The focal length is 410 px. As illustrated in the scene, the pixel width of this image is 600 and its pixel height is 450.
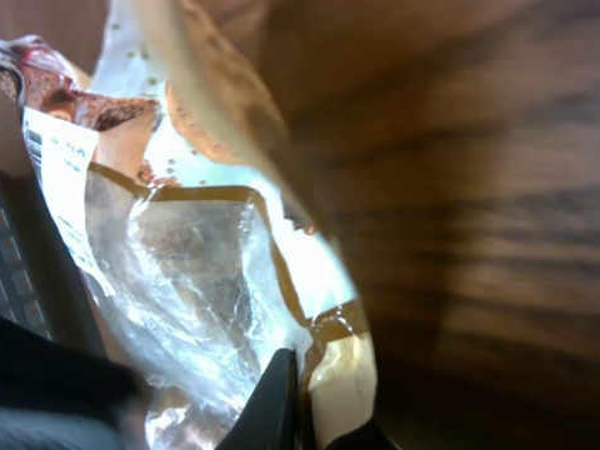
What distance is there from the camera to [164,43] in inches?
4.11

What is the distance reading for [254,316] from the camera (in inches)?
3.91

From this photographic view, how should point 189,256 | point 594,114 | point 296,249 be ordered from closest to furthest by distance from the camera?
point 594,114
point 296,249
point 189,256

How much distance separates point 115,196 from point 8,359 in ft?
0.216

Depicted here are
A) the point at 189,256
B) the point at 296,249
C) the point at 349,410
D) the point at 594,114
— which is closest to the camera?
the point at 594,114

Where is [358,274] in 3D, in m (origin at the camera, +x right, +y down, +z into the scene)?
(0.012, 0.010, 0.080)

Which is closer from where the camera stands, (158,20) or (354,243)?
(354,243)

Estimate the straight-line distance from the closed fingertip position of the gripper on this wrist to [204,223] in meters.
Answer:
0.046

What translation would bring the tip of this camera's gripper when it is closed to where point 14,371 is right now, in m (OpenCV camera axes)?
(-0.093, 0.011, 0.034)

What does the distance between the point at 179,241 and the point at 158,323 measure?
27 millimetres

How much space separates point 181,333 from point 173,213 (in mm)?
33

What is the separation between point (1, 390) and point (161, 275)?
60mm

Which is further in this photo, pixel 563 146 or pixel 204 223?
pixel 204 223

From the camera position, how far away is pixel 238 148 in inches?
3.73

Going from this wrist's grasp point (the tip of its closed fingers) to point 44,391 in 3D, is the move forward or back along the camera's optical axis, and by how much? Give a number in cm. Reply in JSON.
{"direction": "forward", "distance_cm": 2.8}

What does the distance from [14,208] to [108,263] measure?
41.8cm

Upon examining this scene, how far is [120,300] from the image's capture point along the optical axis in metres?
0.123

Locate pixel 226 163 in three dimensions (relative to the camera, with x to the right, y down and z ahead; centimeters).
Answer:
(-1.7, -1.5, 9.7)

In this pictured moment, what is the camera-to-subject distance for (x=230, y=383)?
0.112 m

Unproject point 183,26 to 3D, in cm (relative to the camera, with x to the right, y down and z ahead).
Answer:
(-2.8, -4.9, 10.0)

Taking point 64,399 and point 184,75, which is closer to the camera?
point 184,75

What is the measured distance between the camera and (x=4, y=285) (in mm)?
439

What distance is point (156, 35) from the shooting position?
0.106 metres

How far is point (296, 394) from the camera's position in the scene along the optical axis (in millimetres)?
73

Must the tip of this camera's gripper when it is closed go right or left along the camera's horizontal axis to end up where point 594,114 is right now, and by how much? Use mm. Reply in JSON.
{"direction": "right", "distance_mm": 29}

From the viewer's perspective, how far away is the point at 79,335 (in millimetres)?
487
